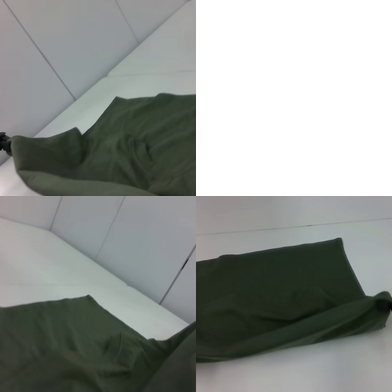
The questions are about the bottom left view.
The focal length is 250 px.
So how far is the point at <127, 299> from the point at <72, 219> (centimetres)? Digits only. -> 63
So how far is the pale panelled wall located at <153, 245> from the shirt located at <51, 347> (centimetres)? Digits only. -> 78
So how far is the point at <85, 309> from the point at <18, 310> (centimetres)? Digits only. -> 20
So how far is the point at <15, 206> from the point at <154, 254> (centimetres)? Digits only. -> 68
